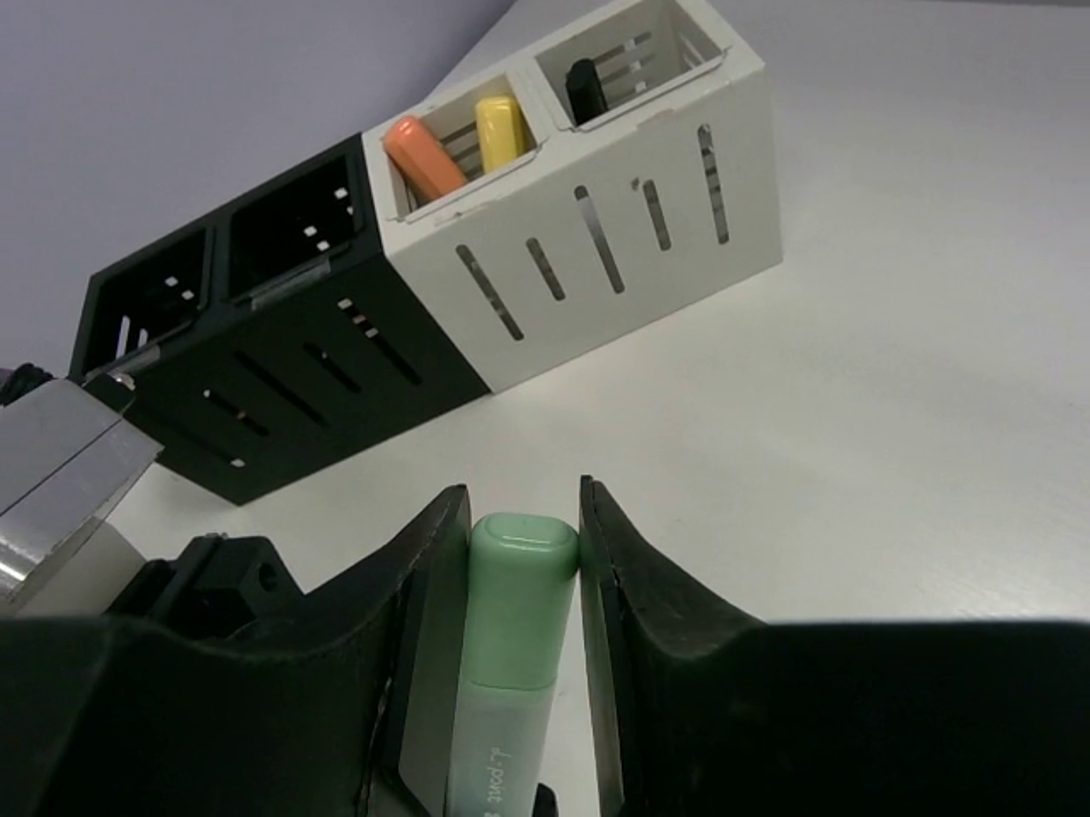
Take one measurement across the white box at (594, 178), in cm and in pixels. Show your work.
Actual size: about 18.7 cm
Edge pixels: (397, 270), (768, 99)
Size in the image = sqrt((768 - 397)^2 + (270 - 99)^2) = 409 px
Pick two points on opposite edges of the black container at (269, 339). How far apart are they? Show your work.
Actual size: about 16.1 cm
Edge pixels: (197, 222), (322, 467)
Size in the image = sqrt((322 - 197)^2 + (467 - 222)^2) = 275 px
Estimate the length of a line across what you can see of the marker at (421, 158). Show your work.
Actual size: about 2.4 cm
Edge pixels: (402, 172), (440, 145)
Size in the image = sqrt((440 - 402)^2 + (172 - 145)^2) = 47 px
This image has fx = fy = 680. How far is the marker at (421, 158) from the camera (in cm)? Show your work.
Depth = focal length * actual size / size in the image = 680 * 2.4 / 47 = 34.7 cm
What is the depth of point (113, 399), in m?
0.137
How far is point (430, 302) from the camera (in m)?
0.340
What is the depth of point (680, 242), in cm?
35.5
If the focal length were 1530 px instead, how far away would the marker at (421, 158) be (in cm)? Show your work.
Depth = focal length * actual size / size in the image = 1530 * 2.4 / 47 = 78.1 cm
